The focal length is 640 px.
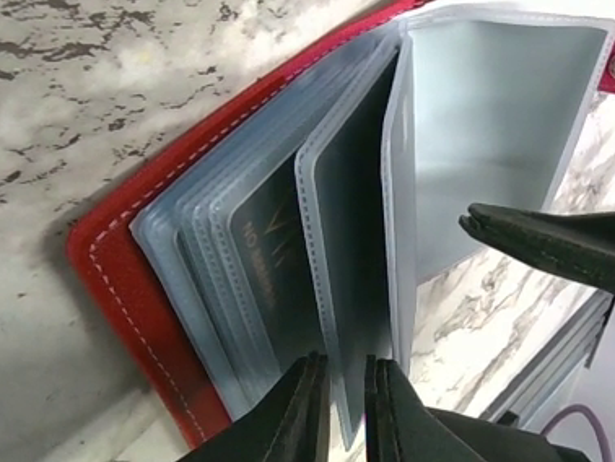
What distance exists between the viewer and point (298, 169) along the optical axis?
4.81 inches

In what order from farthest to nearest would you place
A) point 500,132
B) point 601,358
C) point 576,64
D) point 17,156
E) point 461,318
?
point 601,358 → point 461,318 → point 500,132 → point 576,64 → point 17,156

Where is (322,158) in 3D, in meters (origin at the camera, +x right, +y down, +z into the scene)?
(0.003, -0.014, 0.124)

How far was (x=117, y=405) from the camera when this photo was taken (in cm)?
14.1

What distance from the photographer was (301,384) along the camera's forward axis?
12.0cm

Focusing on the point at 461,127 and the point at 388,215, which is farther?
the point at 461,127

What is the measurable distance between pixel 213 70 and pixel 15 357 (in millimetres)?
64

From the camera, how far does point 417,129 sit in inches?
7.10

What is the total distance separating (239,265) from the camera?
127 mm

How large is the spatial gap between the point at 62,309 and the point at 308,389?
1.87 inches

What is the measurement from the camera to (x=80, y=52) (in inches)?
4.18

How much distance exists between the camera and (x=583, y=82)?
16.6 centimetres

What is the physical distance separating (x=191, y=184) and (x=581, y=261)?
0.091m

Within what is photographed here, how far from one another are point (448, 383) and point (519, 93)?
0.604ft

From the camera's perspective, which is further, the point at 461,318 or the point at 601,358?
the point at 601,358

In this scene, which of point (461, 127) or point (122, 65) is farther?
point (461, 127)

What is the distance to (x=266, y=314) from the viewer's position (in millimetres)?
141

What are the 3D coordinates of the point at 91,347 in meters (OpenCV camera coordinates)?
(-0.042, 0.023, 0.130)

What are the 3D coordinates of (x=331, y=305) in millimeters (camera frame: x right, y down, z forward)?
(5, 16, 138)

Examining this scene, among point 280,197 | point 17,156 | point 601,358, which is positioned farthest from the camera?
point 601,358

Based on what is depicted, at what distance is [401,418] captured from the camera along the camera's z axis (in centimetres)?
9.9

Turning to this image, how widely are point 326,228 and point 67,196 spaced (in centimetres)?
4.7

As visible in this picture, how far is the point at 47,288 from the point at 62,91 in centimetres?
3.5
